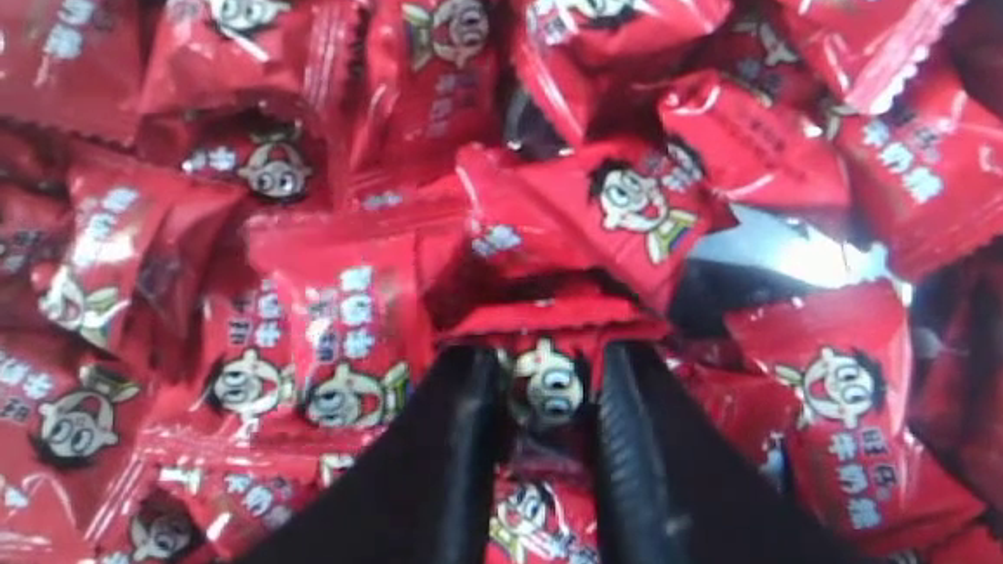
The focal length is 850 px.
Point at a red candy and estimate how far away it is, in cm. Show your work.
Pixel: (946, 177)
Edge pixels: (912, 88), (998, 235)
Apparent size = √((998 − 912)² + (235 − 88)²) = 170 px
Real size ≈ 2.5 cm
Depth = focal length × real size ÷ apparent size = 850 × 2.5 ÷ 170 = 12.5 cm
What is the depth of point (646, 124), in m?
0.131
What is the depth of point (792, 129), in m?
0.123
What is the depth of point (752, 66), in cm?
13.6
